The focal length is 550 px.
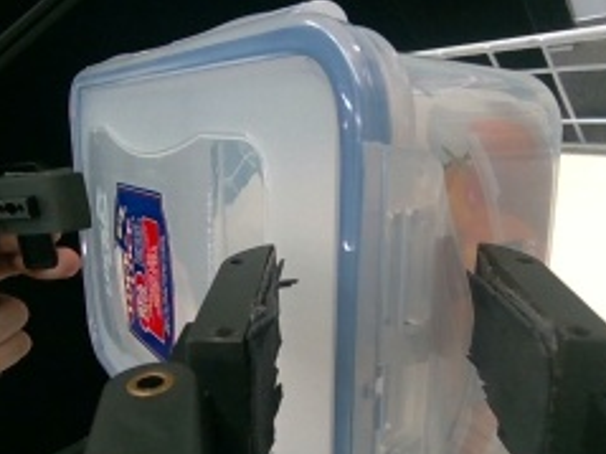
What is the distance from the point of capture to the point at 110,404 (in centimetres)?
6.3

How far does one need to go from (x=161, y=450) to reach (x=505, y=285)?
0.060 metres

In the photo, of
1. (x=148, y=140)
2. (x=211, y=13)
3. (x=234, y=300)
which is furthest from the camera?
(x=211, y=13)

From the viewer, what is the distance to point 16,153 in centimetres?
108.9

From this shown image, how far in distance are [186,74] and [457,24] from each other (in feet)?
4.430

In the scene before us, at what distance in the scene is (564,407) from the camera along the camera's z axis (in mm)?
71

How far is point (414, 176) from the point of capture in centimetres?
9.5

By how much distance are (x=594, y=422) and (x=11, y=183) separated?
0.728 ft

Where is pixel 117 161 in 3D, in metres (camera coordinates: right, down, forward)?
(-0.076, -0.027, 0.234)

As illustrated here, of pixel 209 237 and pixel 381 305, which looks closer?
pixel 381 305

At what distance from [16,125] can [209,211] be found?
105.2cm

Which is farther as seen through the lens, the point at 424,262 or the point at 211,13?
the point at 211,13

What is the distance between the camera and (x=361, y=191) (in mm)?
91

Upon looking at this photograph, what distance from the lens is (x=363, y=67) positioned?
3.69 inches

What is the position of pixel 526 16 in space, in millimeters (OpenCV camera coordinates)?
(507, -476, 1249)

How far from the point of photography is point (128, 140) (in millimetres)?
223

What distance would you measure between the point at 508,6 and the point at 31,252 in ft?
4.123

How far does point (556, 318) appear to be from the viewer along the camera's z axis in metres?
0.074

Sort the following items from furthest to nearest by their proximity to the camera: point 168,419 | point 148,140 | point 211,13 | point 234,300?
1. point 211,13
2. point 148,140
3. point 234,300
4. point 168,419

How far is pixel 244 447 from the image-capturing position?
0.242ft

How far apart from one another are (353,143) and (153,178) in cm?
13.0

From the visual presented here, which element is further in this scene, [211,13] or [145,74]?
[211,13]

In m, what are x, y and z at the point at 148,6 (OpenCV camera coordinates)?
(-0.309, -0.442, 1.147)
